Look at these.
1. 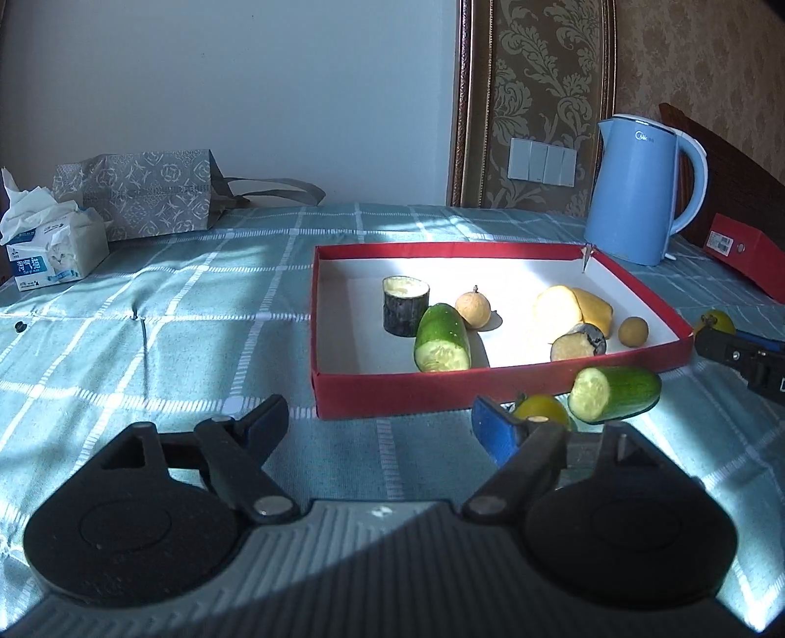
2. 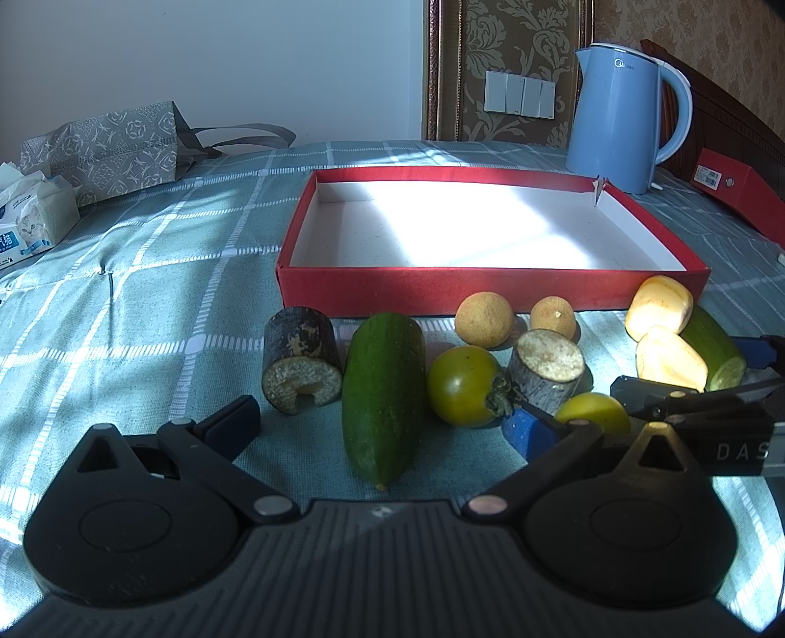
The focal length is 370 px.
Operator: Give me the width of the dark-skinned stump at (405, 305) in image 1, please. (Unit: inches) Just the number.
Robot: 1.3
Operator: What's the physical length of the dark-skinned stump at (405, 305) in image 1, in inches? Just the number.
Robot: 1.8
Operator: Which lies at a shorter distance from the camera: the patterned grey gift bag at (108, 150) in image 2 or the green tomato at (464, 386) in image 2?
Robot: green tomato
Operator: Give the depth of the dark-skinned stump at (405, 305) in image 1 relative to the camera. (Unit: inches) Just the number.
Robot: 10.1
